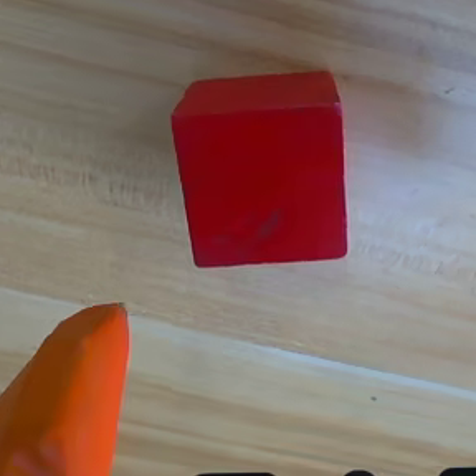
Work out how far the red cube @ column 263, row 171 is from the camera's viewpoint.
15.5 centimetres.
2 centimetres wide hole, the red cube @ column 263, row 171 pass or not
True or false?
False.
